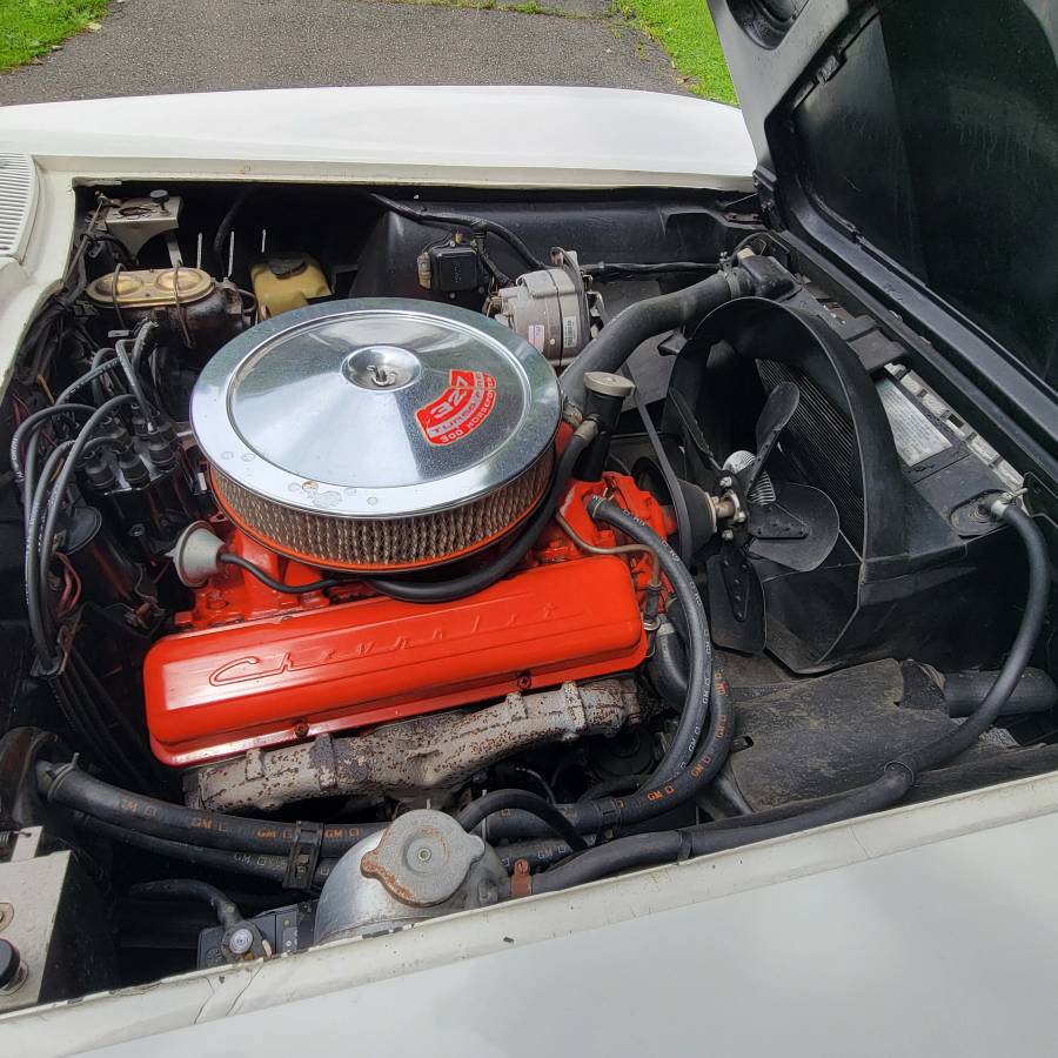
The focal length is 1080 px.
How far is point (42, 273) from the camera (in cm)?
118.2
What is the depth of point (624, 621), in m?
1.096
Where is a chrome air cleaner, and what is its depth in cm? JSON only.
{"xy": [379, 433], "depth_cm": 100.3}
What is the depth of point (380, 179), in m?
1.430
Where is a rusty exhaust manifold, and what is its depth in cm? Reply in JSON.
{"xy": [410, 750], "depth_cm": 105.6}
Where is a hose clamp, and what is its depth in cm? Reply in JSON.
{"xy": [303, 856], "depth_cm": 98.0}
